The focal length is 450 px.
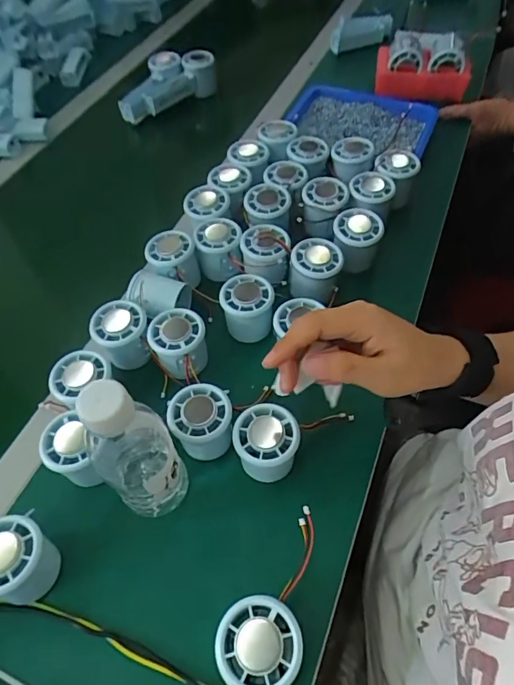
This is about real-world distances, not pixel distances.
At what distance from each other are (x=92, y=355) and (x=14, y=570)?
0.624 feet

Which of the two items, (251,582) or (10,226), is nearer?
(251,582)

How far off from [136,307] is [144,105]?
0.506 meters

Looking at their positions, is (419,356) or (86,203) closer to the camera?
(419,356)

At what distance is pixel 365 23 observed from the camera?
90.0 centimetres

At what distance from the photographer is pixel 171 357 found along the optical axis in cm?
44.9

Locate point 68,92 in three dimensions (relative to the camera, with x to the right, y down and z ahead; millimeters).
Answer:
(-404, -537, 975)

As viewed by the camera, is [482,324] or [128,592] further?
[482,324]

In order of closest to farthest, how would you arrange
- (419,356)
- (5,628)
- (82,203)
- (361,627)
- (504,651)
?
(504,651) → (419,356) → (5,628) → (361,627) → (82,203)

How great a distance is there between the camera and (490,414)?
32.2 cm

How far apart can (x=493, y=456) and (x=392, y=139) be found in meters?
0.546

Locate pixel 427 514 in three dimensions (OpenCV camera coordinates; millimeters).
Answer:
(170, 171, 452)

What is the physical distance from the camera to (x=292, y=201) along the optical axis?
56.6 cm

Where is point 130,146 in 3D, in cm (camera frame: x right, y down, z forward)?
(-25.7, -39.6, 91.9)

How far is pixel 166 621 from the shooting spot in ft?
1.194

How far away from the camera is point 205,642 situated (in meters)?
0.358

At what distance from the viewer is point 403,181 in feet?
1.891

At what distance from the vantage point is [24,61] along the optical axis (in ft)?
3.040

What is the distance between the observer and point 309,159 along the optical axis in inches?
23.68

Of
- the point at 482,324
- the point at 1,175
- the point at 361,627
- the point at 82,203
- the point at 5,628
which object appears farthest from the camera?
the point at 82,203

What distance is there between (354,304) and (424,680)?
279mm

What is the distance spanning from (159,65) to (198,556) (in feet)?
2.735

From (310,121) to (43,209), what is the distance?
733 mm
